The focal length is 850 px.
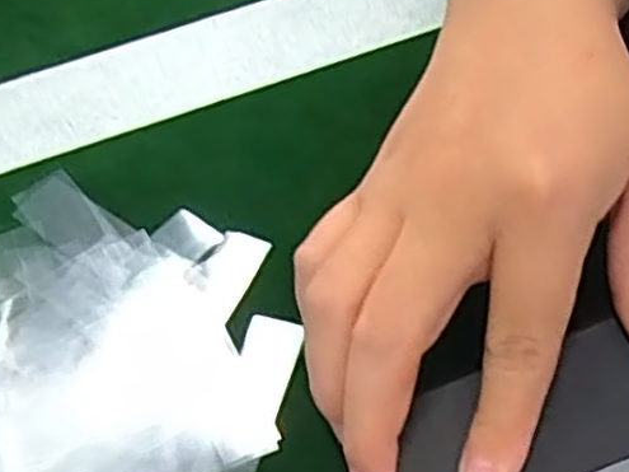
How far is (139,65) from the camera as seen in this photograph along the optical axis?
1.159 ft

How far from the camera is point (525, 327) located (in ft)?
0.69

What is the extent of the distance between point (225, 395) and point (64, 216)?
0.10m

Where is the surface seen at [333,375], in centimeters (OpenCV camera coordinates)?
(0.5, 3.6, 21.6)

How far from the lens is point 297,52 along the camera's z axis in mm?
344

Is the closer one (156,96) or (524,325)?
(524,325)

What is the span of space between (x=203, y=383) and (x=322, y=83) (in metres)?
0.14

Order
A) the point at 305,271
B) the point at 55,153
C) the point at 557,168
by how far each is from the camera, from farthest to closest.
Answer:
the point at 55,153
the point at 305,271
the point at 557,168

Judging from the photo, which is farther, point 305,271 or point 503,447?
point 305,271

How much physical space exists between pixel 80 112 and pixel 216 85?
0.06m

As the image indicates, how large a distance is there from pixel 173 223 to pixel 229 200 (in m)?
0.02

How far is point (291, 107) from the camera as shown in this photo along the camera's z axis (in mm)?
332

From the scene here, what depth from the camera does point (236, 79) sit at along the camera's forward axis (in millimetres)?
341

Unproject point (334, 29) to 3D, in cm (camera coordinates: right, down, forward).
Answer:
(0.9, -8.4, 35.2)

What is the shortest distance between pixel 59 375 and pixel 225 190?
3.43 inches

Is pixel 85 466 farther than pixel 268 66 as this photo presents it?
No

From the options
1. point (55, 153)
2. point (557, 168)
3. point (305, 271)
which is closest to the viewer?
point (557, 168)

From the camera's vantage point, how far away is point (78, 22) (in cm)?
37.4

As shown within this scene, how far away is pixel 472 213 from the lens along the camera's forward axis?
212mm

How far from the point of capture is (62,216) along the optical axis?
12.06 inches

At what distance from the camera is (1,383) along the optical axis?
0.27 metres

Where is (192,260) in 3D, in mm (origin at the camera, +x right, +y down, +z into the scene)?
(-41, 8, 288)

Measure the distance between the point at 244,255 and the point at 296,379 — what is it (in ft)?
0.17
